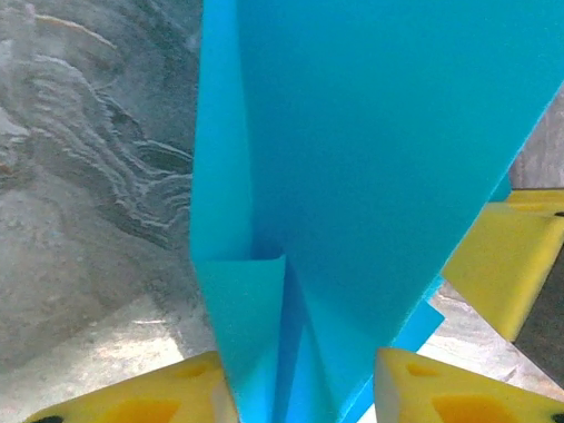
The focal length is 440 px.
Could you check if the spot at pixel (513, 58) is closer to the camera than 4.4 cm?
No.

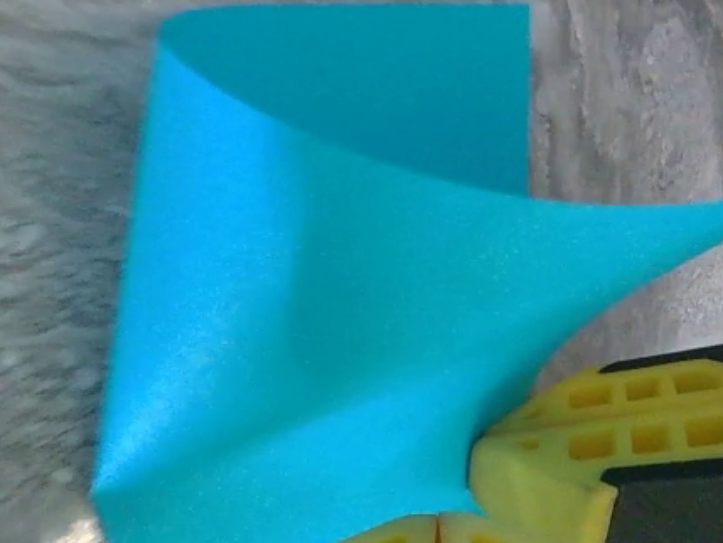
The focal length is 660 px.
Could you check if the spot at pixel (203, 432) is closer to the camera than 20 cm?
Yes.

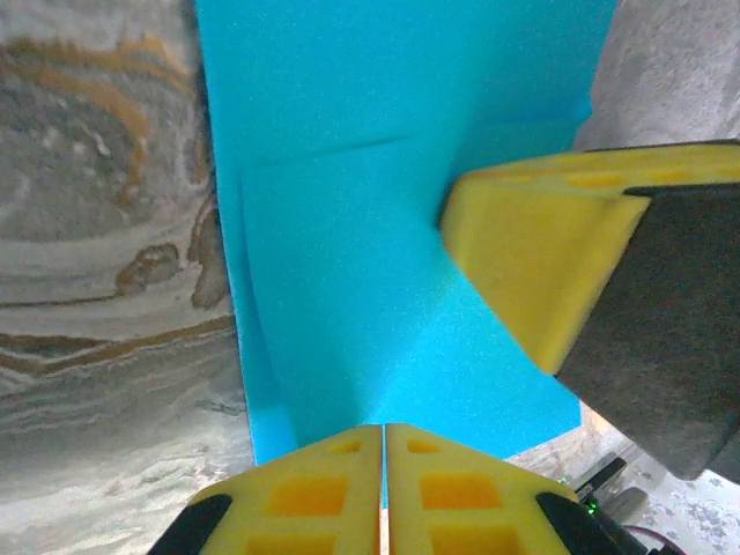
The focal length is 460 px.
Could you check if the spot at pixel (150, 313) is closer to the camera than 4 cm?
No.

